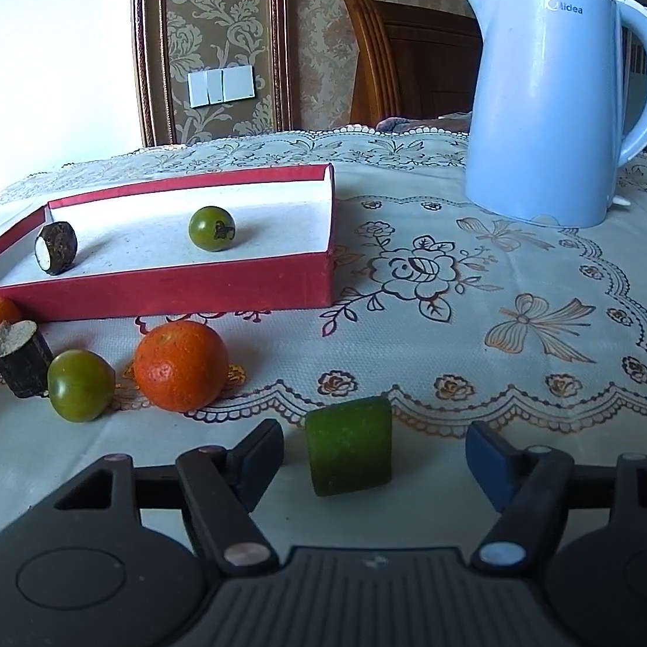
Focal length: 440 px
The width of the green chunk is 27 mm.
The green chunk lies at roughly 135 mm from the camera.
